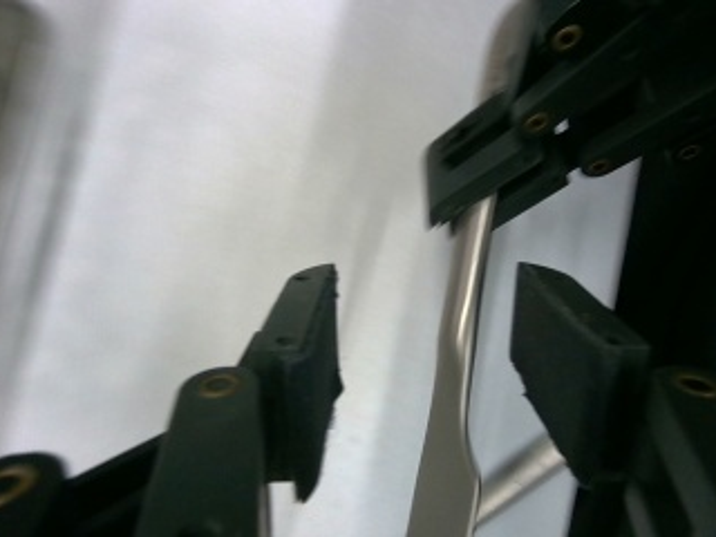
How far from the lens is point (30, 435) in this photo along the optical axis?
17.9 cm

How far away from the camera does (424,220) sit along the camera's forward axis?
18.3 cm

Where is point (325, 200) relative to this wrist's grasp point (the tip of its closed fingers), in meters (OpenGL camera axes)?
(-0.028, 0.033, -0.070)

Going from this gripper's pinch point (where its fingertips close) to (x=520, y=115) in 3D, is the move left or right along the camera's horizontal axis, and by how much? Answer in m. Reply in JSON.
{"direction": "right", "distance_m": 0.017}

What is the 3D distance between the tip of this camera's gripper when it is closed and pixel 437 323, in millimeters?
72

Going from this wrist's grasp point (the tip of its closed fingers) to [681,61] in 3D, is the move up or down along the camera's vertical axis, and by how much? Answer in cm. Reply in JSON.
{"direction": "up", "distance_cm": 5.0}

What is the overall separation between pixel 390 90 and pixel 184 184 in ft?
0.276

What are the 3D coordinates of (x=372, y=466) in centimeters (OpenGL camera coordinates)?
(0.6, -7.4, -18.1)

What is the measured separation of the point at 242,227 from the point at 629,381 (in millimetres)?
146

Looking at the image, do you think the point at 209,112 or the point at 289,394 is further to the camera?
the point at 209,112

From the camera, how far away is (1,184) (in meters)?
0.181

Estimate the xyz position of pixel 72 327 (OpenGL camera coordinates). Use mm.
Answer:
(-102, -21, -180)

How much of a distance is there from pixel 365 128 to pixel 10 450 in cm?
17.3

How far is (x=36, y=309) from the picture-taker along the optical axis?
0.180 metres

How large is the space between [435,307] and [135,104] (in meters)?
0.134

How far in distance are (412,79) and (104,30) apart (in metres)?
0.115

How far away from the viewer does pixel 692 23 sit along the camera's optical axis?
0.092 m

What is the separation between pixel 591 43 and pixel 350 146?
0.099 metres

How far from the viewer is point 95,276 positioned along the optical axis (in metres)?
0.181

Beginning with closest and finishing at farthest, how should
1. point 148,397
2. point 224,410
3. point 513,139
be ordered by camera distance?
point 224,410 → point 513,139 → point 148,397

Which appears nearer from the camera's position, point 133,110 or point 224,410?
point 224,410

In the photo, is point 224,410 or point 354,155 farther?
point 354,155

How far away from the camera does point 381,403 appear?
0.595 feet

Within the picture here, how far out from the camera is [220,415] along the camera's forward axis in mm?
65

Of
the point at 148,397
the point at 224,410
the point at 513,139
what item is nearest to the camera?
the point at 224,410

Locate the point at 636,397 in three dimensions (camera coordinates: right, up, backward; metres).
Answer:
(0.037, -0.017, -0.062)

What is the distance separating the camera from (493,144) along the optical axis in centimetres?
10.9
